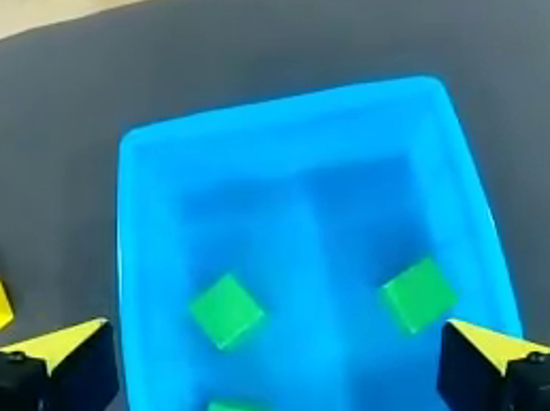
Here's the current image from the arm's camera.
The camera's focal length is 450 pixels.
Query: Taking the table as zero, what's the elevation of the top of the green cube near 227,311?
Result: Its top is 36 mm up.
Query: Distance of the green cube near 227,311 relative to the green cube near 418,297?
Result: They're about 95 mm apart.
